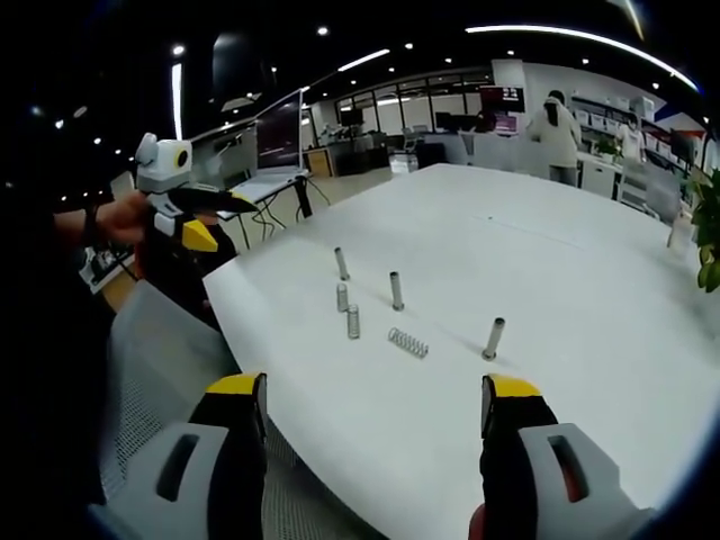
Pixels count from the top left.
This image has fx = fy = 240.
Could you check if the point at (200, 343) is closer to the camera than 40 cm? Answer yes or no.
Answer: Yes
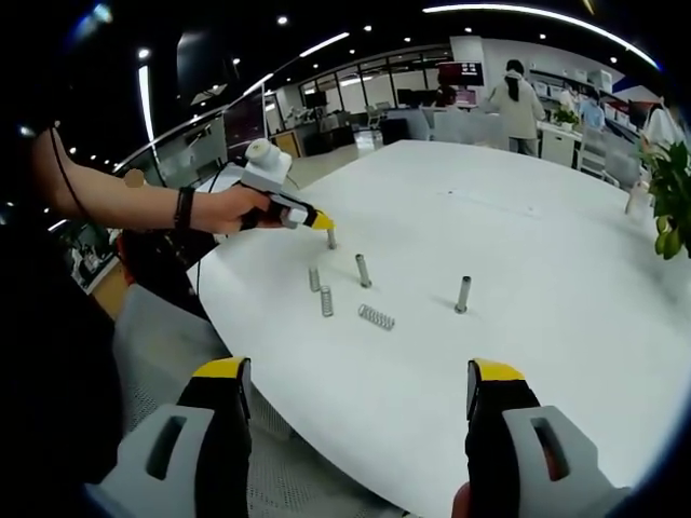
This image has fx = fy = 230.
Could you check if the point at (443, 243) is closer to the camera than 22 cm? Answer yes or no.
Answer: No
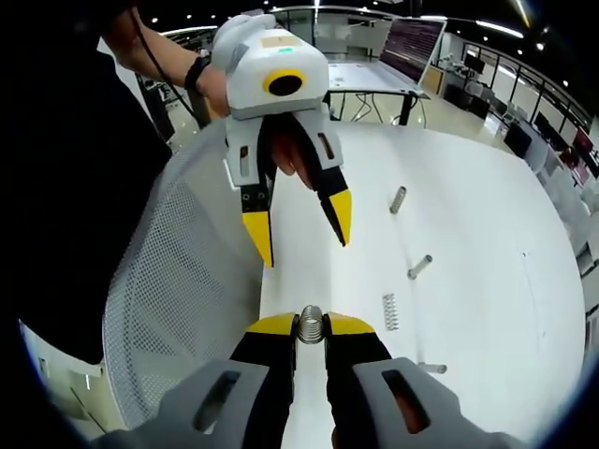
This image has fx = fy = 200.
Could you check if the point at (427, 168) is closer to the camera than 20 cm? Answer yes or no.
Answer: No
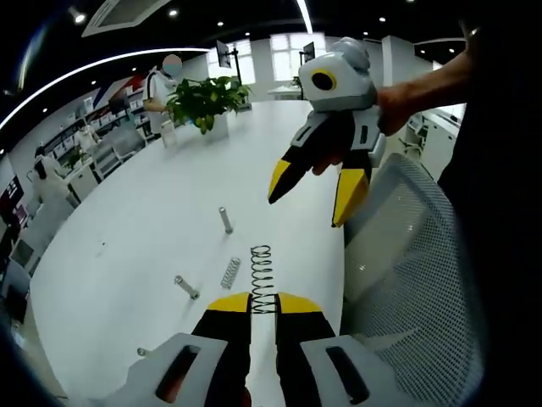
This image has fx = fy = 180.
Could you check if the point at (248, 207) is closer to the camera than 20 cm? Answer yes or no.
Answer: No
